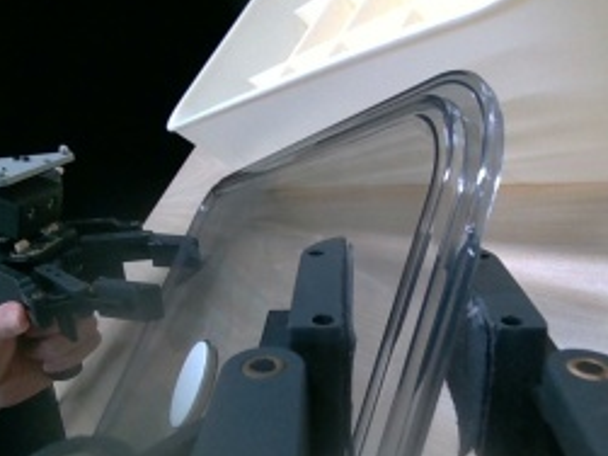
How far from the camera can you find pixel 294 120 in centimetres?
22.0

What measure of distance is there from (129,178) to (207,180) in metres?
0.790

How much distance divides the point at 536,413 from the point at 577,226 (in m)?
0.101

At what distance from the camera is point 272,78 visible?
1.108 ft

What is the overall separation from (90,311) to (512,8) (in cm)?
29.4

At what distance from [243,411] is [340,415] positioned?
0.020 metres

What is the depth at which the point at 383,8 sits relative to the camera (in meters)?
0.284

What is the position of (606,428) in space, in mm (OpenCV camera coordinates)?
(34, 23, 56)

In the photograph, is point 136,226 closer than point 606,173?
No

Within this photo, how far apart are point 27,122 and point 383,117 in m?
1.181

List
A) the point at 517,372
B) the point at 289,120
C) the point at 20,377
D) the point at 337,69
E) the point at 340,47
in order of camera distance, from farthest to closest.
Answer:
the point at 20,377, the point at 340,47, the point at 289,120, the point at 337,69, the point at 517,372

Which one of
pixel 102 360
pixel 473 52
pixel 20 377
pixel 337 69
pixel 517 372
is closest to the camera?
pixel 517 372

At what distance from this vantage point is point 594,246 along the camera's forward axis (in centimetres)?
14.7

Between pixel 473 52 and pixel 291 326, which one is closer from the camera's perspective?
pixel 291 326

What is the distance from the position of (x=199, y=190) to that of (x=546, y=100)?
42.0 cm

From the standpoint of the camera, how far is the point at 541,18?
111 millimetres

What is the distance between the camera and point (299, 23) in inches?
14.98

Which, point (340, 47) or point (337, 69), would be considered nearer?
point (337, 69)

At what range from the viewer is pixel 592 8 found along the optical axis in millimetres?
109

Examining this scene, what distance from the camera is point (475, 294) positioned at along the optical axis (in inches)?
3.39

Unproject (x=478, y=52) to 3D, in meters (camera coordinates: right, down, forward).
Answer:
(0.043, -0.043, 0.129)

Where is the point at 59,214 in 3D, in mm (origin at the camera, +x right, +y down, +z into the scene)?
(-177, -9, 399)

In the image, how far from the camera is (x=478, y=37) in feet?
0.406
